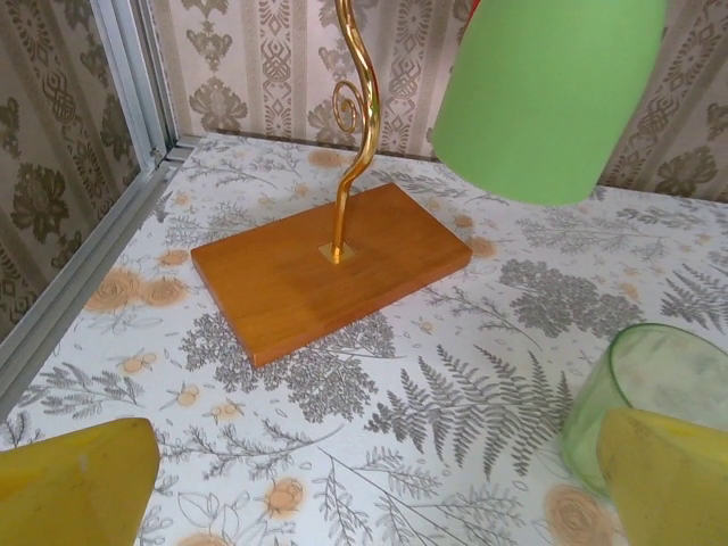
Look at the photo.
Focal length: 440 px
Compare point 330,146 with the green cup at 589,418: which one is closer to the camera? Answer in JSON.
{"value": "green cup at 589,418"}

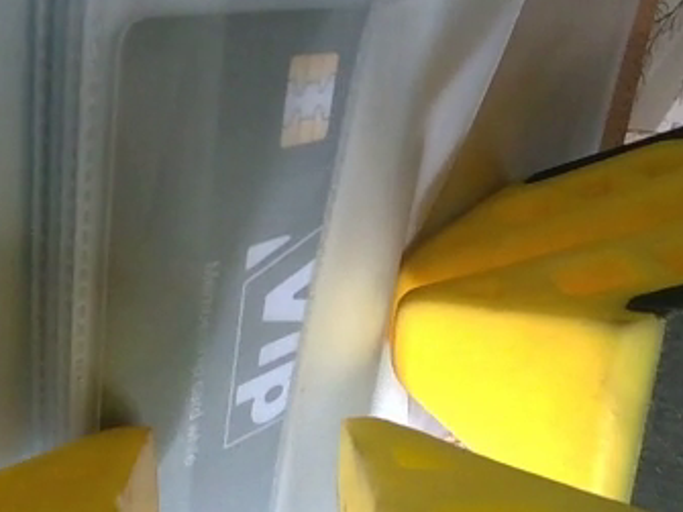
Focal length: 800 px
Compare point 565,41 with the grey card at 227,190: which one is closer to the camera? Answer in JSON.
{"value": "grey card at 227,190"}

